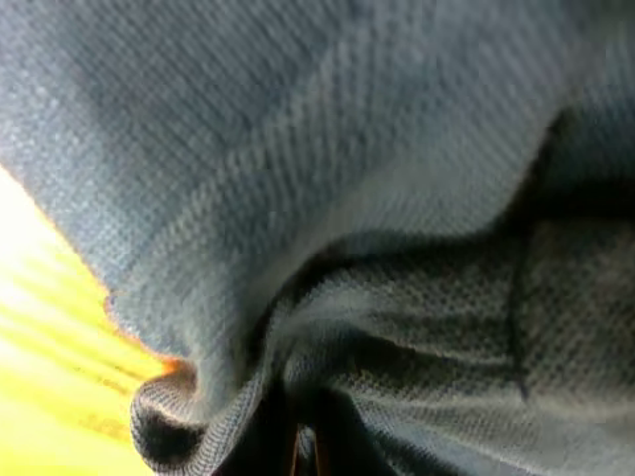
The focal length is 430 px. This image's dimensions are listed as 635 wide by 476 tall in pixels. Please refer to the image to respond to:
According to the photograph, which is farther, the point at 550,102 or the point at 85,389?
the point at 85,389

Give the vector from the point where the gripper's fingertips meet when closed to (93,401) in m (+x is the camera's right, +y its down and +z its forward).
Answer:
(-0.054, 0.007, 0.011)

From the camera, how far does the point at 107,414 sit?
0.360 ft

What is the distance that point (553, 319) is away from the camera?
71mm

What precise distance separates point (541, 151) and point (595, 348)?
34mm

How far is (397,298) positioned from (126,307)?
50 mm

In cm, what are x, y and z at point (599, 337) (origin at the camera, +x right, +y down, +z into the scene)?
(4.5, 1.6, 6.9)

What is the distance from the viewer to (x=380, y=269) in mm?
75

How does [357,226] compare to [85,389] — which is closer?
[357,226]

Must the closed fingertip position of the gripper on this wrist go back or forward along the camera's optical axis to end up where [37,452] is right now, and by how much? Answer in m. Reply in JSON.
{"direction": "forward", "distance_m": 0.026}

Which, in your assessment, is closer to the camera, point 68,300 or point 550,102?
point 550,102

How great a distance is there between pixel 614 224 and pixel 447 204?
2.7cm

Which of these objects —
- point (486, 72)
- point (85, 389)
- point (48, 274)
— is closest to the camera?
point (486, 72)

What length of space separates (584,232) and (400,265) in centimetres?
2.9

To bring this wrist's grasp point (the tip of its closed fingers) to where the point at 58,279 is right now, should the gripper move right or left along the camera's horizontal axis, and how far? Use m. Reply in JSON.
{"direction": "left", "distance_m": 0.048}

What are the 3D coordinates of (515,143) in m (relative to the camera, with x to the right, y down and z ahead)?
(0.027, -0.013, 0.059)

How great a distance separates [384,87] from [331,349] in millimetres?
50

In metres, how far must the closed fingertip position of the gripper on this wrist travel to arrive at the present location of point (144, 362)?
0.037

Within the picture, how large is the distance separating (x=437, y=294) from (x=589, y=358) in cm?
2.6

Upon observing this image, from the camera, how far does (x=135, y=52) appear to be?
0.055m

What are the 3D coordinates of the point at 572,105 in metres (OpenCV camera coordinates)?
(0.034, -0.018, 0.058)

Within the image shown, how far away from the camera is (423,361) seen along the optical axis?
0.272 ft

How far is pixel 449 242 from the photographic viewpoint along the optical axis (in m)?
0.073

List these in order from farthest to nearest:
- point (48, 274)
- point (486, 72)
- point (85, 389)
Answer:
1. point (85, 389)
2. point (48, 274)
3. point (486, 72)

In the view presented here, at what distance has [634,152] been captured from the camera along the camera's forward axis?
6.2 cm

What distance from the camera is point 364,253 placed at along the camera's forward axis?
7.5cm

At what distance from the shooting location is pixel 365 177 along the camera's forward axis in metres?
0.064
